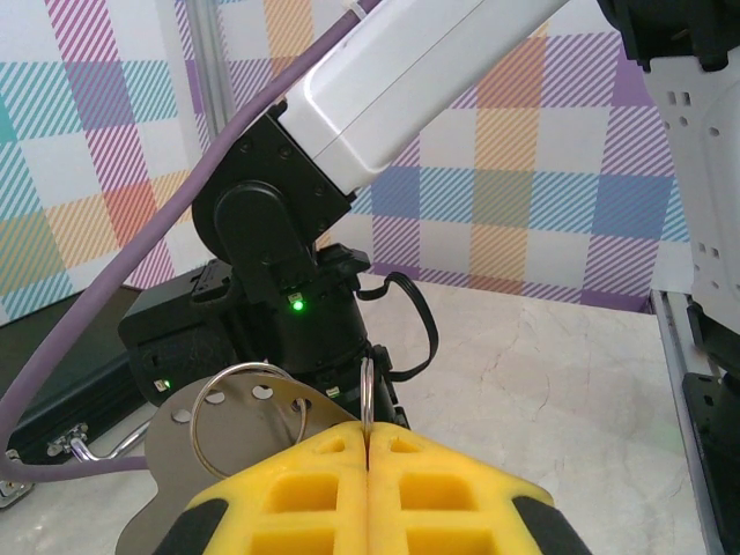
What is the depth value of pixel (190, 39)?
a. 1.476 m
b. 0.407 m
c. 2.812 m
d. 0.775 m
d. 0.775 m
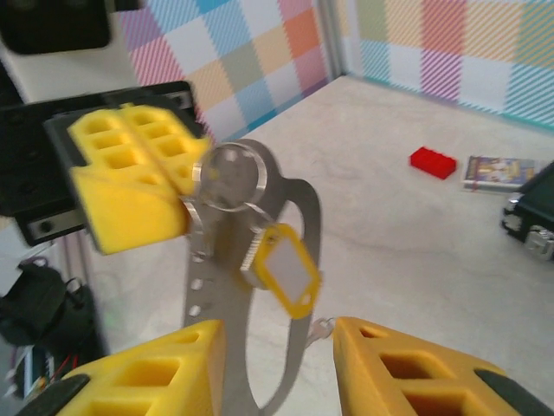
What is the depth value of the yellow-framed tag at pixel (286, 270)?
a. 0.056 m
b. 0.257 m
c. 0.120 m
c. 0.120 m
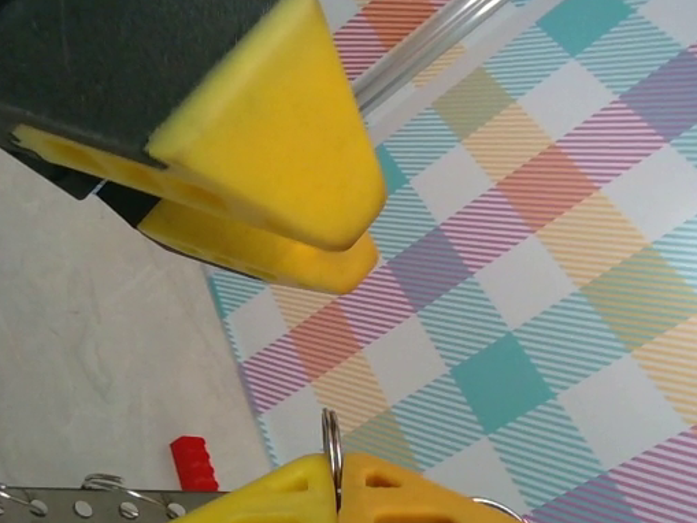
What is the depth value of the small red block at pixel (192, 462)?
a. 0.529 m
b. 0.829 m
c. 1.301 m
a. 0.529 m
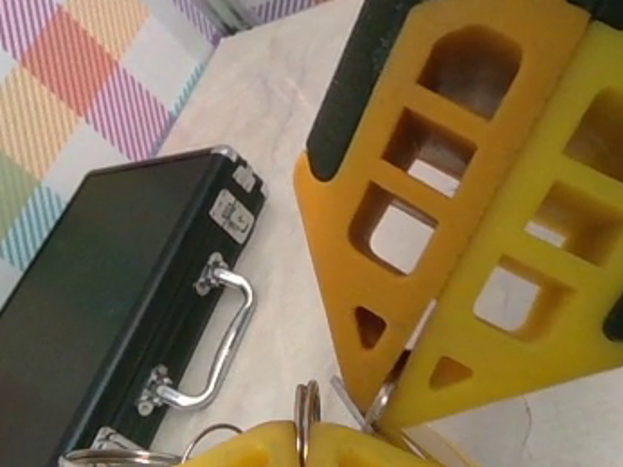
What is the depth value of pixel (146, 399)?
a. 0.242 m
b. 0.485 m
b. 0.485 m
